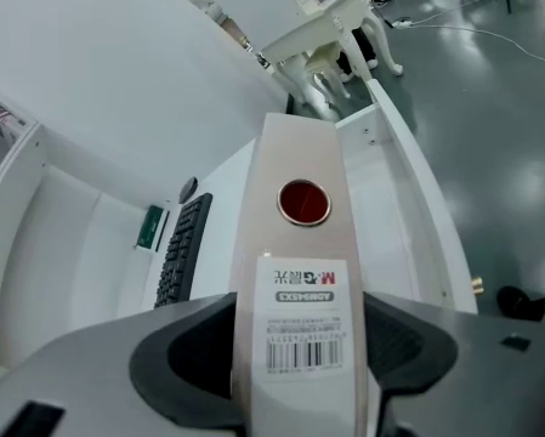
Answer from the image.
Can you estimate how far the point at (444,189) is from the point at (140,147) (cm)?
144.5 centimeters
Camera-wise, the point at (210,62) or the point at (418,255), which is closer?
The point at (418,255)
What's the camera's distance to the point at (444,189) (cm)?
64.9 centimeters
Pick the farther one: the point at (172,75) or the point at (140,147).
The point at (172,75)
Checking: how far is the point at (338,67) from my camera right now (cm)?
135.3 centimeters
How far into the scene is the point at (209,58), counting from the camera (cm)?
112.0 centimeters
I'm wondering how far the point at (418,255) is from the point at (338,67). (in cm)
195.4 centimeters
